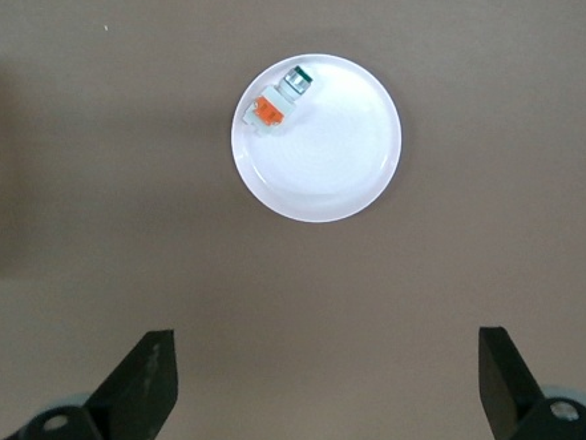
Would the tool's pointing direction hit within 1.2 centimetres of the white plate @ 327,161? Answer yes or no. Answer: No.
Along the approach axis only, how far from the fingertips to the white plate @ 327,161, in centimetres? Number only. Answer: 41.7
